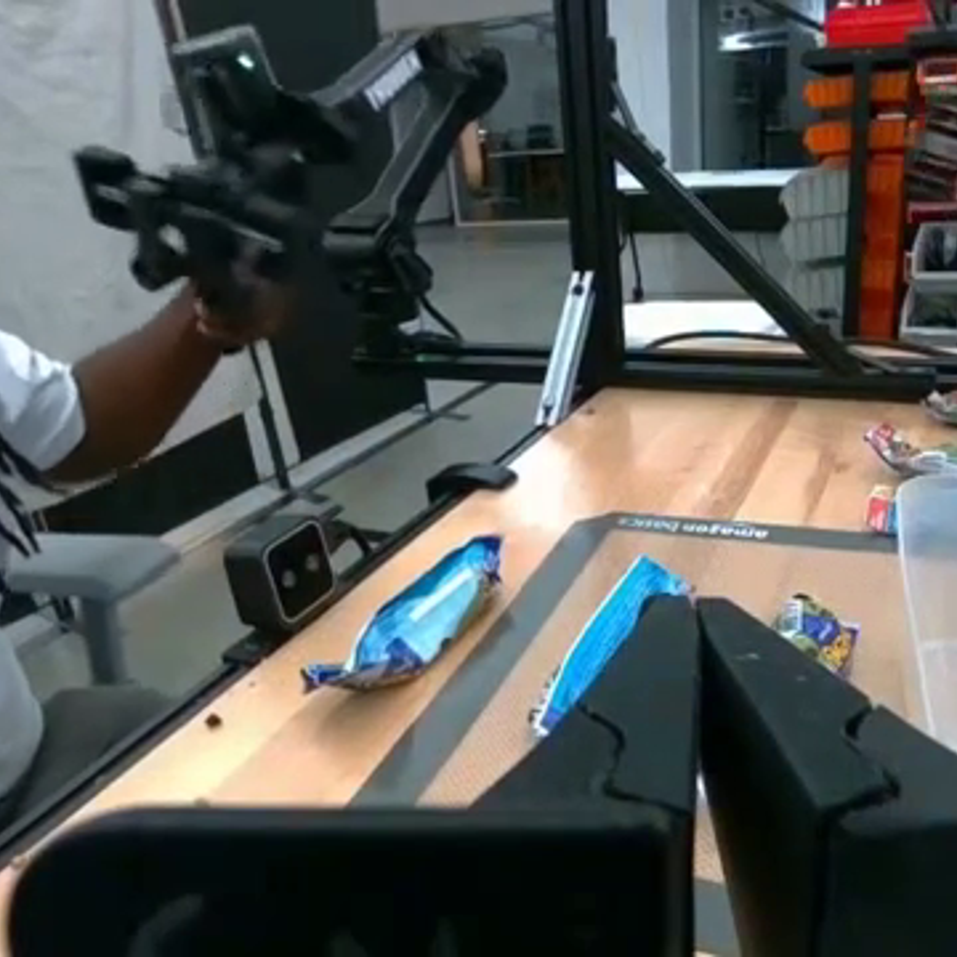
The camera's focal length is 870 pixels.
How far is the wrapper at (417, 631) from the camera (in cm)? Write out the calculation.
Physical span ≈ 3.7 cm
Edges: (391, 598), (438, 656)
Span in pixels = √((438 − 391)² + (656 − 598)²) = 75 px
Distance = focal length × physical span / span in pixels = 870 × 3.7 / 75 = 42.9 cm
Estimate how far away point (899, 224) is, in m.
2.78
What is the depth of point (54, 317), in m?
2.04
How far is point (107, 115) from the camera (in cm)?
212.8
